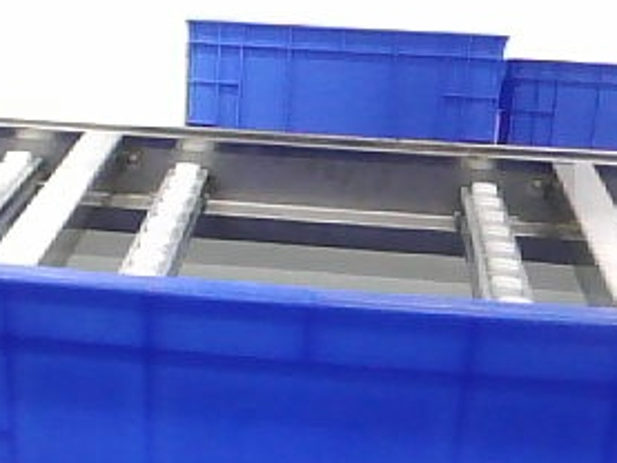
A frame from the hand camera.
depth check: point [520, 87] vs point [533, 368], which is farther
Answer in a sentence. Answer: Comparing point [520, 87] with point [533, 368], the object at greater depth is point [520, 87].
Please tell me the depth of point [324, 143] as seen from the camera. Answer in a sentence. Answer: Judging by eye, point [324, 143] is 1.037m from the camera.
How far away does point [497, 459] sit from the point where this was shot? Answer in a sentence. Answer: The z-distance from the camera to point [497, 459] is 0.464m.
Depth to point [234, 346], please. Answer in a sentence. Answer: The image puts point [234, 346] at a depth of 0.453m.
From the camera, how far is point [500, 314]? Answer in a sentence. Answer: Looking through the camera, point [500, 314] is about 0.442m away.
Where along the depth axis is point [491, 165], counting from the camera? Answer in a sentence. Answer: Point [491, 165] has a depth from the camera of 1.018m.
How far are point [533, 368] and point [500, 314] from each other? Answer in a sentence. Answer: Going straight from point [533, 368] to point [500, 314] covers 0.027m.
